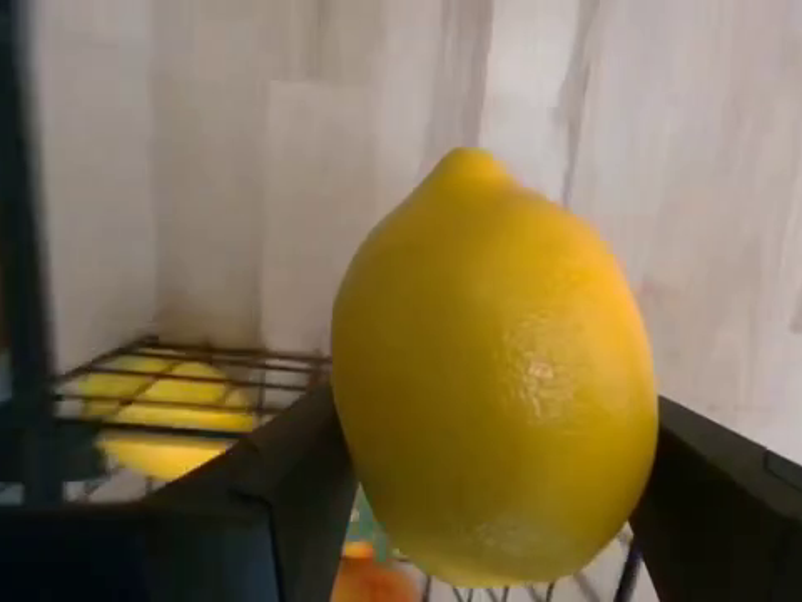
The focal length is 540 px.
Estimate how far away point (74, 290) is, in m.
0.239
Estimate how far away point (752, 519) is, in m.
0.064
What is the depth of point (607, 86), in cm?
24.4
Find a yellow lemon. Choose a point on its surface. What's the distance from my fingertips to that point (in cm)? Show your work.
Where the fingertips would meet: at (495, 395), depth ≈ 10.9 cm
Yellow lemon: at (488, 368), depth ≈ 6.7 cm
Forward = object depth - fingertip depth = 6.7 - 10.9 = -4.2 cm
Right of the fingertips ≈ -0.5 cm
Down from the fingertips ≈ -1.0 cm
Distance = √(forward² + right² + down²) = √((-4.2)² + (-0.5)² + (-1.0)²) = 4.3 cm
